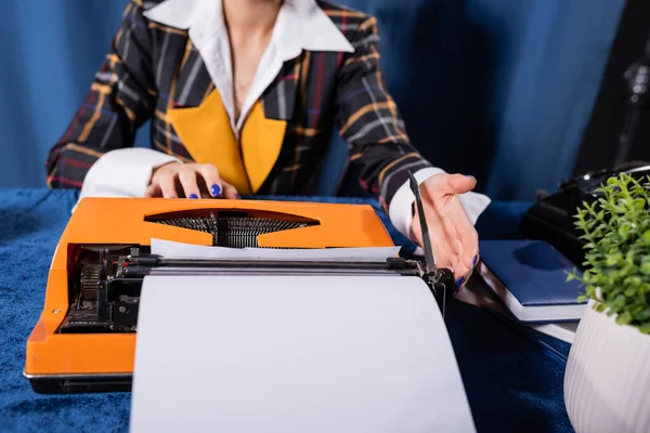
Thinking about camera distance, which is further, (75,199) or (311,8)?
(311,8)

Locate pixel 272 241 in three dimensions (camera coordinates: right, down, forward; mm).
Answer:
(-66, 32, 651)

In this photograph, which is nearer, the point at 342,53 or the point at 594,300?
the point at 594,300

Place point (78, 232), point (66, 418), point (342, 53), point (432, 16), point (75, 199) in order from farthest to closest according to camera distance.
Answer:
point (432, 16) → point (342, 53) → point (75, 199) → point (78, 232) → point (66, 418)

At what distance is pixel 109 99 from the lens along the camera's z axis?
115cm

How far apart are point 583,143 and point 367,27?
1.09 meters

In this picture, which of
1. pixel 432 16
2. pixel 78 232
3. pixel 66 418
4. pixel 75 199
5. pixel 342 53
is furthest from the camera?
pixel 432 16

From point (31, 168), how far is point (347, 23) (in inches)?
42.0

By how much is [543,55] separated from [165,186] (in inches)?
50.8

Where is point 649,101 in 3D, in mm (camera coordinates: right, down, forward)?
(992, -353, 1596)

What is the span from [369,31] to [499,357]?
899mm

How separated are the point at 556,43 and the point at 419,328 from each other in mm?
1435

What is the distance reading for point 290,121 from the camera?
49.8 inches

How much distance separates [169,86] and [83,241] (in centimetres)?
68

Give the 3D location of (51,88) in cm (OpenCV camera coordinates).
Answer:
(-79, -37, 151)

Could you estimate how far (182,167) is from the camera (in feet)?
2.77

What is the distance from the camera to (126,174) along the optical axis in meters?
0.91

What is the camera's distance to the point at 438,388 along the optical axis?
1.51 feet

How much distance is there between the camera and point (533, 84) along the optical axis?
1.64 m

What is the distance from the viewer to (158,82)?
119 cm

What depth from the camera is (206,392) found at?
0.42 metres

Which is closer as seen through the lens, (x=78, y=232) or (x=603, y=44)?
(x=78, y=232)

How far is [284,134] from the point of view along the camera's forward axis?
1251 millimetres
